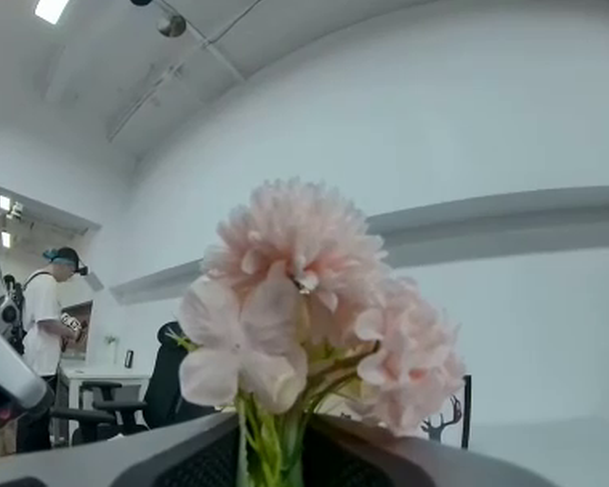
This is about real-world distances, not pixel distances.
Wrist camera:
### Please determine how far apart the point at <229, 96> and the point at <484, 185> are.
1.90 metres

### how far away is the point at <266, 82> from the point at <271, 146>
0.72 metres

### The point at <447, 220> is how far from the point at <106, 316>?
2.75 metres

